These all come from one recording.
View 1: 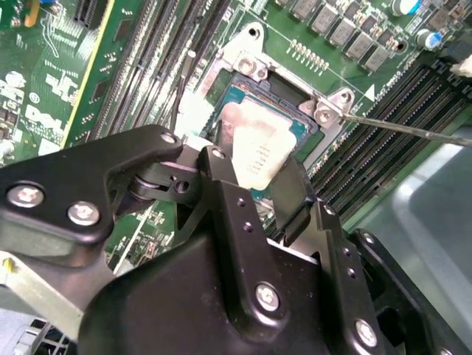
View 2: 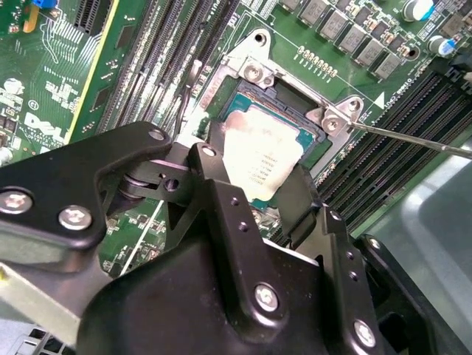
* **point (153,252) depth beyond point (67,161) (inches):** 4.9
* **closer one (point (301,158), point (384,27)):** point (384,27)
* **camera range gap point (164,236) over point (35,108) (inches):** 1.7
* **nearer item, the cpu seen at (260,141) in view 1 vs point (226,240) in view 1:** point (226,240) in view 1
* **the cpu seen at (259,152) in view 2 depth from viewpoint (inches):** 5.9
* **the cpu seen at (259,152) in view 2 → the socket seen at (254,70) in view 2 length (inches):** 1.6
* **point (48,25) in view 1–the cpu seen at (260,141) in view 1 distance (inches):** 4.5
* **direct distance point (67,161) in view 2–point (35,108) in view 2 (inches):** 4.0
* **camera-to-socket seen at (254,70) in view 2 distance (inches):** 5.3
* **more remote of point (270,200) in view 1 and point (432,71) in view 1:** point (270,200) in view 1
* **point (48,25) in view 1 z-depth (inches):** 5.4
